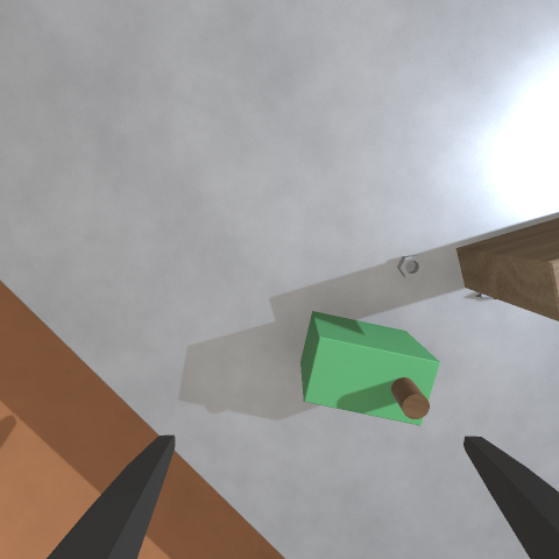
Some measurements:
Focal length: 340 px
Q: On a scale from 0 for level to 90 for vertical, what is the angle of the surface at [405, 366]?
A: 0 deg
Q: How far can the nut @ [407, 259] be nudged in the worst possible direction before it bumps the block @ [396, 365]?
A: 35 mm
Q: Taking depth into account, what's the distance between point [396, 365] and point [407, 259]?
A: 70 mm
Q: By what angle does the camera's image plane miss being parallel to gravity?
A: 81 deg
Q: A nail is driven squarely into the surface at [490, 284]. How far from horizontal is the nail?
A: 0 deg
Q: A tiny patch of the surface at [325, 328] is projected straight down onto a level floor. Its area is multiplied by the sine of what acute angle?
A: 0 deg
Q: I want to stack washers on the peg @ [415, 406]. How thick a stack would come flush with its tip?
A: 18 mm
